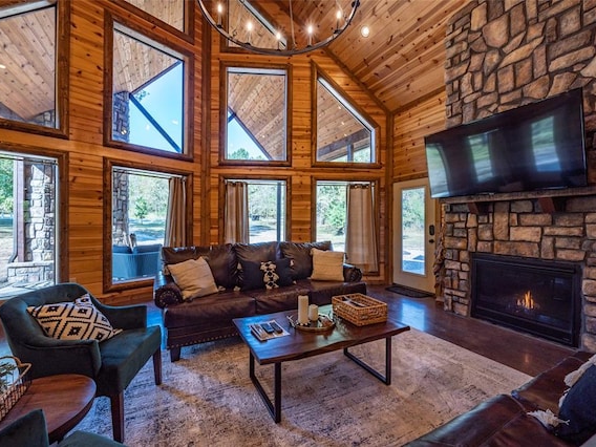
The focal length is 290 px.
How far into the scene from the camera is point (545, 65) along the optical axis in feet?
10.1

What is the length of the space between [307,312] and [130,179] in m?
3.73

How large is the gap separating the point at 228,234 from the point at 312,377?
10.7ft

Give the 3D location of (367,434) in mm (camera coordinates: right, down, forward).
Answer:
(415, 1274, 1743)

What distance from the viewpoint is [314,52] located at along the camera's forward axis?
5.39 m

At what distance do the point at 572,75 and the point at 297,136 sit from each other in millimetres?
3647

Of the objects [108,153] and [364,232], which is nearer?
[108,153]

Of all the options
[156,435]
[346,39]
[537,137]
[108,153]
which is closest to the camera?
[156,435]

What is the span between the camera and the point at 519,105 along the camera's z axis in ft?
10.8

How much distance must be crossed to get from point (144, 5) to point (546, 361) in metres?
6.79

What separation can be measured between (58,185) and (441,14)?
18.4ft

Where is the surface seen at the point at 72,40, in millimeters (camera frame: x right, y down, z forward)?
(-2979, -2419, 3633)

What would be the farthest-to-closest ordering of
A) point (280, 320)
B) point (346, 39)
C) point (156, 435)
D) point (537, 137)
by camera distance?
point (346, 39) → point (537, 137) → point (280, 320) → point (156, 435)

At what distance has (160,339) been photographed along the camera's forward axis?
7.09ft

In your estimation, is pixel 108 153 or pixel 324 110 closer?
pixel 108 153

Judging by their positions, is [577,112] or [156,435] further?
[577,112]

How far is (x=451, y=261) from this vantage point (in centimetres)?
409

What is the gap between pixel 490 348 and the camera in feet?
9.63

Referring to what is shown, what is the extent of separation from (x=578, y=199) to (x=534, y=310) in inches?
49.2

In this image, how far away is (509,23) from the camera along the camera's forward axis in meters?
3.36

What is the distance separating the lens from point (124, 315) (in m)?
2.15

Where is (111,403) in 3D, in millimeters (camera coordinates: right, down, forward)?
(-1069, 1029, 1585)

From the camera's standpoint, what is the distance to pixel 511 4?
11.0 ft
